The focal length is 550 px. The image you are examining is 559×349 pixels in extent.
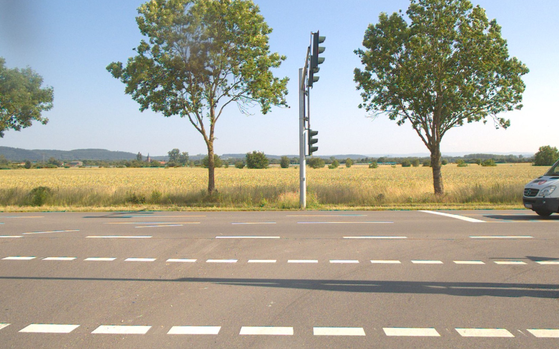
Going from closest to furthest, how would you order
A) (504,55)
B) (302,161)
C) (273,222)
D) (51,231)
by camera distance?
(51,231) → (273,222) → (302,161) → (504,55)

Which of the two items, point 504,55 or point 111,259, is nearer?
point 111,259

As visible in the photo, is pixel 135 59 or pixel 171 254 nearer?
pixel 171 254

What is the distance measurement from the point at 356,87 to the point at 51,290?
2995 cm

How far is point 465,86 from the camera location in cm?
3236

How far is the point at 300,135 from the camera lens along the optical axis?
2501 cm

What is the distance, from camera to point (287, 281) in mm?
7570

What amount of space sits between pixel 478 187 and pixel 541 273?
3121cm

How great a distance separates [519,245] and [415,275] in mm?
4300

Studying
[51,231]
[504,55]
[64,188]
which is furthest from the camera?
[64,188]

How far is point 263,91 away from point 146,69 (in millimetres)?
7145

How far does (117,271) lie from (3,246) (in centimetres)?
421

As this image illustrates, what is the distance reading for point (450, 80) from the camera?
34.9 metres

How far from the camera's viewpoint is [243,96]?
3411cm

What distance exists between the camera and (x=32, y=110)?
3459 centimetres

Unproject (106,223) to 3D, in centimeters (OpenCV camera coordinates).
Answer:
(-529, 144, 1694)

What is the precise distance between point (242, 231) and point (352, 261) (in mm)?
5543

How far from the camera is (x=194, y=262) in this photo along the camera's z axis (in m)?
9.10

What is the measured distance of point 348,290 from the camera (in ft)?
22.8

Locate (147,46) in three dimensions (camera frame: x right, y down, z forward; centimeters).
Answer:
(-743, -688, 3087)

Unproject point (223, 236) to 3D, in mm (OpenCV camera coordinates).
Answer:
(-1309, 1400, 12909)

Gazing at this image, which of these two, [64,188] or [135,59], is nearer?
[135,59]

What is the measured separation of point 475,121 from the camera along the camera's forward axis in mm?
37210
